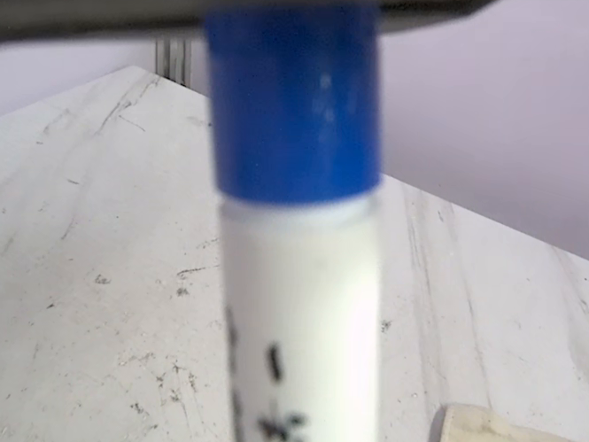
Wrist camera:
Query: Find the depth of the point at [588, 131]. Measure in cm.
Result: 54.4 cm
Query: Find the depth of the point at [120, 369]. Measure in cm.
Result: 36.5 cm
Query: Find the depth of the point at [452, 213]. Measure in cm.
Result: 55.6 cm
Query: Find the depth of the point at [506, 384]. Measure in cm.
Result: 40.0 cm
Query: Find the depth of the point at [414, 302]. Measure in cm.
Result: 45.1 cm
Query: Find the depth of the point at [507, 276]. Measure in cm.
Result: 49.4 cm
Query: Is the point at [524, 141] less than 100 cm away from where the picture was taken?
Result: Yes
